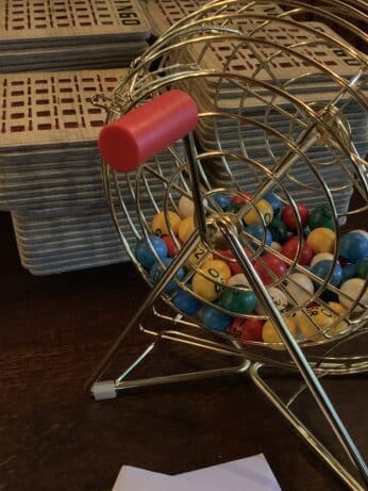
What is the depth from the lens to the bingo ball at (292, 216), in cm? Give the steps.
Opposite edges: (296, 204), (296, 232)
Real size across the view ≈ 2.8 cm
Size in pixels = 232 − 204 = 28 px
Focal length ≈ 670 px
Distance from the camera = focal length × real size ÷ size in pixels = 670 × 2.8 ÷ 28 = 67.0 cm
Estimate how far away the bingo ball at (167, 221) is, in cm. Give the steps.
Opposite edges: (151, 223), (180, 223)
Real size across the view ≈ 2.8 cm
Size in pixels = 180 − 151 = 29 px
Distance from the camera = focal length × real size ÷ size in pixels = 670 × 2.8 ÷ 29 = 64.7 cm
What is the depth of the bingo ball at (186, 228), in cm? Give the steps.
Opposite edges: (190, 217), (182, 244)
Real size across the view ≈ 2.7 cm
Size in pixels = √((190 − 182)² + (244 − 217)²) = 28 px
Distance from the camera = focal length × real size ÷ size in pixels = 670 × 2.7 ÷ 28 = 64.6 cm
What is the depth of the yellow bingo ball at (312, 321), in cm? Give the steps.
Opposite edges: (298, 328), (333, 316)
Real size across the view ≈ 3.2 cm
Size in pixels = √((333 − 298)² + (328 − 316)²) = 37 px
Distance from the camera = focal length × real size ÷ size in pixels = 670 × 3.2 ÷ 37 = 57.9 cm
